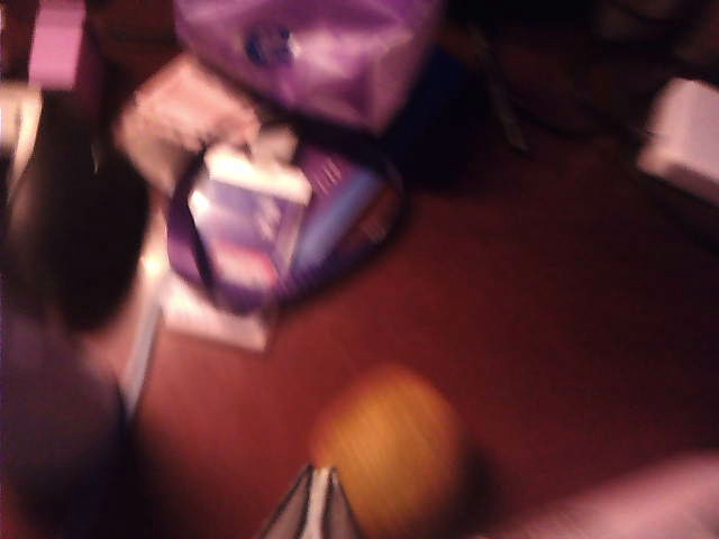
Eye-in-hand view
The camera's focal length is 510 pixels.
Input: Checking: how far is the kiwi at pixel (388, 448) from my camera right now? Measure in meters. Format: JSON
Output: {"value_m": 0.222}
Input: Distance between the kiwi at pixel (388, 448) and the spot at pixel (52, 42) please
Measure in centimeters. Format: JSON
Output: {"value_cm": 29.1}
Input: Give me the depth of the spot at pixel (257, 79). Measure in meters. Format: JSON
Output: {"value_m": 0.298}
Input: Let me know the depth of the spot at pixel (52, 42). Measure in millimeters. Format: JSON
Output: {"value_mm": 293}
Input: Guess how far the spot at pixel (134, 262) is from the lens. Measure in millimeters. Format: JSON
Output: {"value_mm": 291}
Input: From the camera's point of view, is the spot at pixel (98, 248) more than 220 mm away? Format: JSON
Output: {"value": true}
